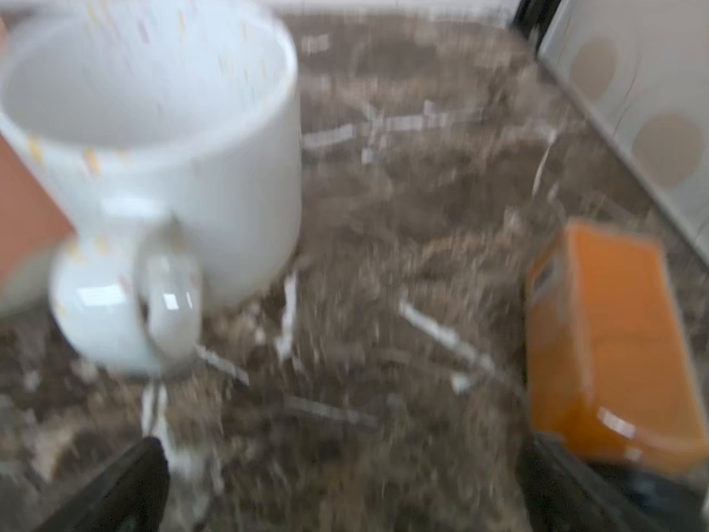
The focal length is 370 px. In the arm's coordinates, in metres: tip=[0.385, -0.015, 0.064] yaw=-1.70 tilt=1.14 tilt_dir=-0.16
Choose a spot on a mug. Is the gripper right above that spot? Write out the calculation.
Mug: at (142, 89)
Where the gripper would land: (332, 485)
Error right in the image ~ -0.082 m
Error up in the image ~ 0.122 m
Image right, in the arm's axes = (cos(yaw), sin(yaw)) = (cos(-1.70), sin(-1.70)) = (-0.129, -0.992)
Image up, in the arm's axes = (-sin(yaw), cos(yaw)) = (0.992, -0.129)
Move = error right * image right + error up * image up = -0.082 * (-0.129, -0.992) + 0.122 * (0.992, -0.129) = (0.132, 0.066) m
Target = tip + move = (0.385, -0.015) + (0.132, 0.066) = (0.517, 0.051) m
Length of the move = sqrt(0.132**2 + 0.066**2) = 0.148 m
Lined up (within 0.02 m)? 0.148 >= 0.02, so no
